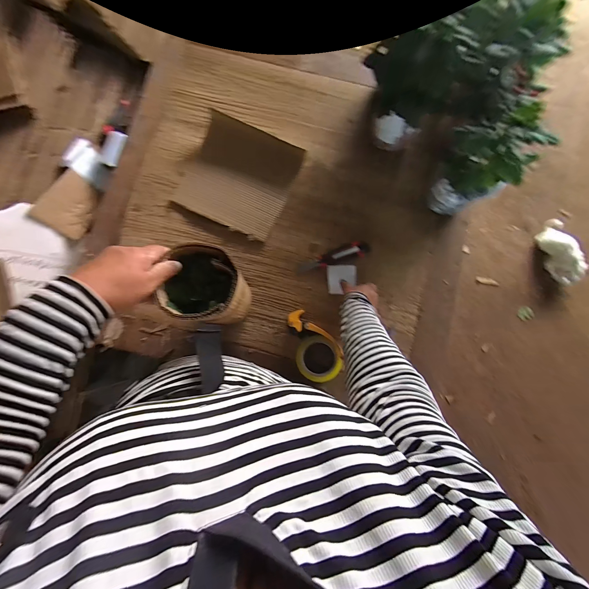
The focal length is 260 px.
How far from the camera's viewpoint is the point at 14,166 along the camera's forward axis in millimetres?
641

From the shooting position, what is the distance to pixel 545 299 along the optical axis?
1.498m

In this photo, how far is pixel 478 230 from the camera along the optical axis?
1.353m

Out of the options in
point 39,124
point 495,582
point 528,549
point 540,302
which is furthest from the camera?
point 540,302

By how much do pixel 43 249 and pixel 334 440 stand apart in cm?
89.7

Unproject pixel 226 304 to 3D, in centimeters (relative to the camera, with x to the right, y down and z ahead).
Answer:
(-9.3, 1.4, 35.1)

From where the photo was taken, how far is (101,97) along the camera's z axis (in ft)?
2.387

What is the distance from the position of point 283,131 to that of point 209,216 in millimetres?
343

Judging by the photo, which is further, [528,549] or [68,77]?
[68,77]

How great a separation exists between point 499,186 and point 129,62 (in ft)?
3.373

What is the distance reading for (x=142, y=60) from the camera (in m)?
0.728

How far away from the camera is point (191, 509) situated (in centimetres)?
13.8

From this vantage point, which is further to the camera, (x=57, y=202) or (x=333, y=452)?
(x=57, y=202)

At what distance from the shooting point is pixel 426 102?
552 mm

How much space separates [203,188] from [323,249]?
1.212ft

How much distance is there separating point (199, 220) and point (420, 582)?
750 mm

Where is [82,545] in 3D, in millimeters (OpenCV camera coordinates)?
(-96, 114, 117)

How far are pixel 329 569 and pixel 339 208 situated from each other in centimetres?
71.4

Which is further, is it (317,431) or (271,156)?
(271,156)

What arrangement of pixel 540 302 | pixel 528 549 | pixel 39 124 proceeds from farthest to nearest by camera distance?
pixel 540 302, pixel 39 124, pixel 528 549

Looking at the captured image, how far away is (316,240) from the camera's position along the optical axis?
0.694m

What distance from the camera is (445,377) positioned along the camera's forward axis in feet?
4.347

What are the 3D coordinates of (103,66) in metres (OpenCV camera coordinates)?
(-0.521, -0.623, 0.701)
